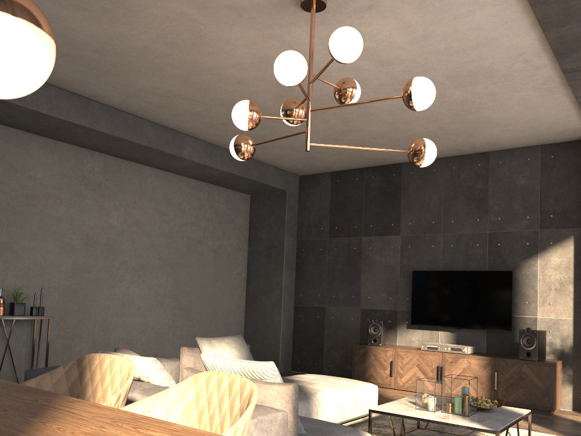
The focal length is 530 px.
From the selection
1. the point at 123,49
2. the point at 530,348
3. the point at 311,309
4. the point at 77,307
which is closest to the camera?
the point at 123,49

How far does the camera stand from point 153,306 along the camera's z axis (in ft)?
22.7

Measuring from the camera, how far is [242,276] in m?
8.37

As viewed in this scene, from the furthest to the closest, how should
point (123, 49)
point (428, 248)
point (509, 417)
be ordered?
point (428, 248)
point (123, 49)
point (509, 417)

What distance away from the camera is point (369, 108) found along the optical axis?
549 centimetres

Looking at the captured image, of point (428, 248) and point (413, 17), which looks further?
point (428, 248)

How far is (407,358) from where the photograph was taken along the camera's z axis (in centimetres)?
641

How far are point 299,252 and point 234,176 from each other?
1676mm

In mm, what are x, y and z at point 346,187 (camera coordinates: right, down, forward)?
(832, -447, 7932)

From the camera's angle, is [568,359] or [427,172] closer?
[568,359]

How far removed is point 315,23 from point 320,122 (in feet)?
6.86

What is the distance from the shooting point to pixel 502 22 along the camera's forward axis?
3799mm

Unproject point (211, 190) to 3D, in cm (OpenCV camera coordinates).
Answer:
(-117, -40, 793)

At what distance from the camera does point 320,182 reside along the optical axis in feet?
27.0

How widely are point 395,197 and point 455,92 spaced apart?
8.43 ft

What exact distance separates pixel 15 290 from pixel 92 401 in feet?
12.3

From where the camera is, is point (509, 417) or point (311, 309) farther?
point (311, 309)

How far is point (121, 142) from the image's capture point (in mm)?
5981

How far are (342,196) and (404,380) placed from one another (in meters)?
2.86

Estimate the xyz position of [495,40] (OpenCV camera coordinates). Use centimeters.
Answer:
(150, -129, 404)

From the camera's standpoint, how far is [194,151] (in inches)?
263

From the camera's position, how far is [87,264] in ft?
20.3

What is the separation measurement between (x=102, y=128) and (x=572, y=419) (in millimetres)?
5694
